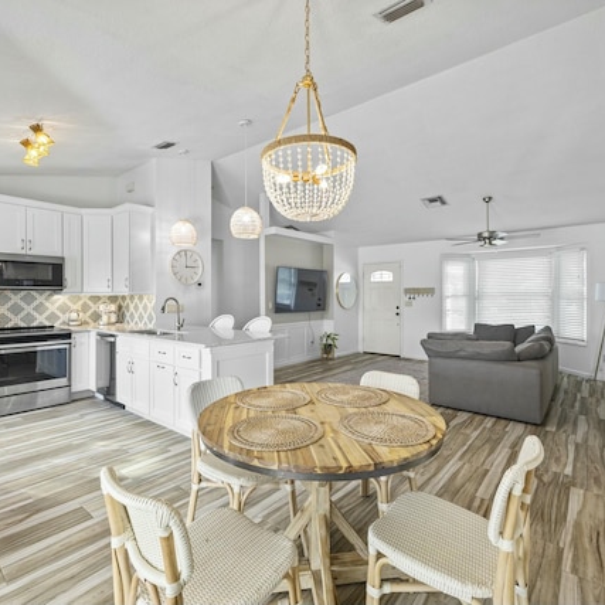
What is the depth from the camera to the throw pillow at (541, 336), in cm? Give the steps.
Edge pixels: (523, 343), (554, 343)
Real span across the view ≈ 38.1 cm
Apparent span = 554 - 523 = 31 px
Focal length ≈ 390 px
Distance from the camera = focal length × real span / apparent span = 390 × 38.1 / 31 = 479.3 cm
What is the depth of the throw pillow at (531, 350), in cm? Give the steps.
Edge pixels: (515, 352), (552, 348)
Real span across the view ≈ 38.7 cm
Apparent span = √((552 - 515)² + (352 - 348)²) = 37 px
Distance from the camera = focal length × real span / apparent span = 390 × 38.7 / 37 = 407.9 cm
